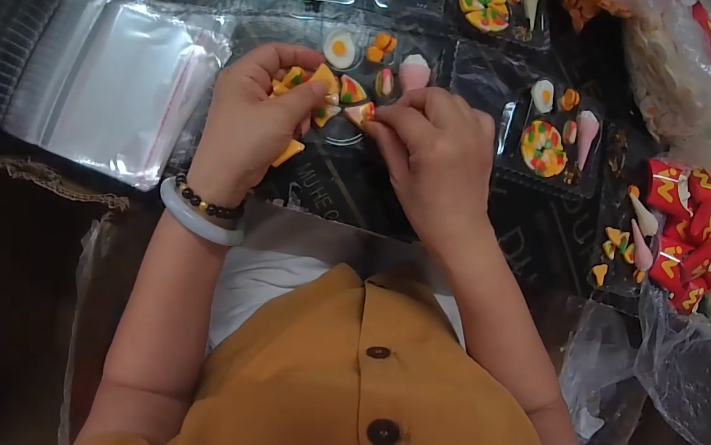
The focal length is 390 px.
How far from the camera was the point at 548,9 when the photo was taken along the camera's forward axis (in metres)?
0.367

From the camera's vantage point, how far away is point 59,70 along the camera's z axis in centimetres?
27.0

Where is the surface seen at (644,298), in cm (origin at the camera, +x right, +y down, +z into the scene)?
(40.2, 9.2, 42.1)

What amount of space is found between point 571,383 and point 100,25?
3.094 ft

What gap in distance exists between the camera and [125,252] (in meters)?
0.314

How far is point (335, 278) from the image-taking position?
40.8cm

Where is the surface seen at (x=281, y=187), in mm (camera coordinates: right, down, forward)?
(-64, -30, 335)

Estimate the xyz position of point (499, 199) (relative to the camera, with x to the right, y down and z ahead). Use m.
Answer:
(0.145, -0.025, 0.376)

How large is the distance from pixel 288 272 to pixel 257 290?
0.040 m

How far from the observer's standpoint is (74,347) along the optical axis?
0.279 metres

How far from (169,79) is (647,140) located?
57.8 cm

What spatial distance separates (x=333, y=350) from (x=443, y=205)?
15.0 cm

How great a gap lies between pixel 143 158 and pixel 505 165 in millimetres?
338

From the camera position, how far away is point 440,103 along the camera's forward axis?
26.5 cm

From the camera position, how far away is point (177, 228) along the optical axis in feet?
0.801

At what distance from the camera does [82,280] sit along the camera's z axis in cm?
26.7

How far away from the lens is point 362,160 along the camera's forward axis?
34.6 centimetres

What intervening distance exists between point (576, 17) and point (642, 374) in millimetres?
507
